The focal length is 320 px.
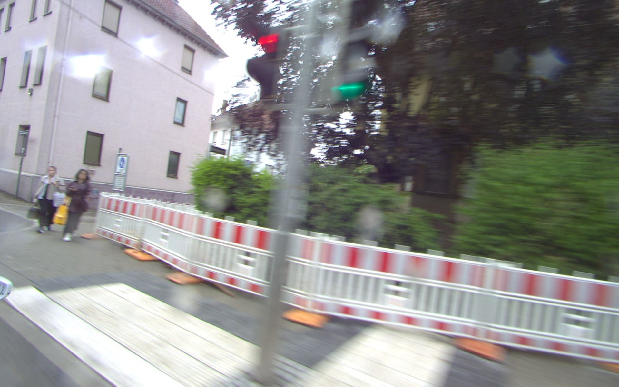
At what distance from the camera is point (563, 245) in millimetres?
4185

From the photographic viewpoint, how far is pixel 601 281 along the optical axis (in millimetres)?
4130

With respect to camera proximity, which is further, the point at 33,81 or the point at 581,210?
the point at 33,81

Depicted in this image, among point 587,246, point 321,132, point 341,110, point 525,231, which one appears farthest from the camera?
point 321,132

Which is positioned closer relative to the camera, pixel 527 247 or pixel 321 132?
pixel 527 247

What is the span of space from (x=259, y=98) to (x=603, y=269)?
4.96 meters

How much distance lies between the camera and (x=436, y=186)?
1094cm

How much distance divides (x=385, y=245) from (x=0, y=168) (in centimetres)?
2032

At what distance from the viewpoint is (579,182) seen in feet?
14.3

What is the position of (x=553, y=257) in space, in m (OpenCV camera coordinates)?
(3.45, 0.76, 4.54)

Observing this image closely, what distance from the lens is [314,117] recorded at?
2459mm

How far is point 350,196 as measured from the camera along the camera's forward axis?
592 centimetres

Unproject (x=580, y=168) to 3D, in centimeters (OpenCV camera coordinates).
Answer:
(365, -44, 430)

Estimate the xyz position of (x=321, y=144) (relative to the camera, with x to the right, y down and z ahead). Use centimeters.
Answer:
(29, -147, 843)

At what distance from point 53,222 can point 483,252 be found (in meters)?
8.32

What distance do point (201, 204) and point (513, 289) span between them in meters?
7.35

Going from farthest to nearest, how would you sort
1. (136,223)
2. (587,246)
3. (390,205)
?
(136,223) → (390,205) → (587,246)

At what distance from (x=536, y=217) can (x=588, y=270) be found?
0.87 metres

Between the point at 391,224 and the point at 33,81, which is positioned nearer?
the point at 391,224

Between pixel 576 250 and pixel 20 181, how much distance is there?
19492mm

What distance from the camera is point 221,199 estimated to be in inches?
308

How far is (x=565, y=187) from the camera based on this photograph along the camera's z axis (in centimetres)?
446

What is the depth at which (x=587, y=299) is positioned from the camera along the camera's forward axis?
3.77 m
